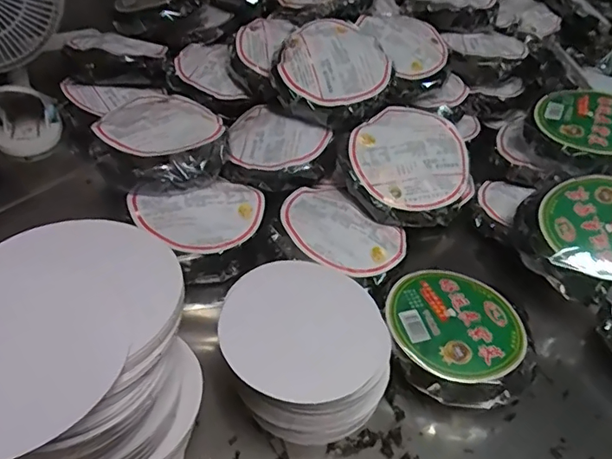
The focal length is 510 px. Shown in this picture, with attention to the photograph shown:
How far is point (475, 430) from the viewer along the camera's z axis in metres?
0.481

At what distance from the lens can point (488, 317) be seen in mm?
515

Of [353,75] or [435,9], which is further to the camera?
[435,9]

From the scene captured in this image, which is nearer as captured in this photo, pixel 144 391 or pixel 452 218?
pixel 144 391

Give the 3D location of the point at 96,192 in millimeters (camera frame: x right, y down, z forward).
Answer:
(-286, -50, 695)

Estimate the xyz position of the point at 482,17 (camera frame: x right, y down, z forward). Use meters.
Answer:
(0.289, -0.347, 0.831)

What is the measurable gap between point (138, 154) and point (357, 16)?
0.413m

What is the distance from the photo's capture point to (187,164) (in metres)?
0.565

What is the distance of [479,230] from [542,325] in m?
0.144

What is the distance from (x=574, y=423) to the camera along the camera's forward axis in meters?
0.497

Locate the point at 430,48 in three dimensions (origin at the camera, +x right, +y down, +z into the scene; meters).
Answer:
(0.182, -0.266, 0.743)

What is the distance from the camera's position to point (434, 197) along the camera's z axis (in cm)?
59.7

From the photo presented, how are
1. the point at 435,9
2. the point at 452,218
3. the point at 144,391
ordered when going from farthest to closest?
the point at 435,9, the point at 452,218, the point at 144,391

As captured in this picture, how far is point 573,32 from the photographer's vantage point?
104.8 centimetres

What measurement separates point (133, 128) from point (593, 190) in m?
0.540

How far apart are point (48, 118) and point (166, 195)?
0.293 metres

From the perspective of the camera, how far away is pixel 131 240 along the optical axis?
393 mm

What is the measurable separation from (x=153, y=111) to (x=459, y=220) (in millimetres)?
419

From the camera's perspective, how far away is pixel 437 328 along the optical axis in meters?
0.498

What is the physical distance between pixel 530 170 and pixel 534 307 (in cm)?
20.7

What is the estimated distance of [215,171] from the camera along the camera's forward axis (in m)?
0.602

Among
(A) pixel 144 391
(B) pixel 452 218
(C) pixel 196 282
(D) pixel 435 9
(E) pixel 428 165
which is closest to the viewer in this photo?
(A) pixel 144 391

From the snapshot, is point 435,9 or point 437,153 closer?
point 437,153
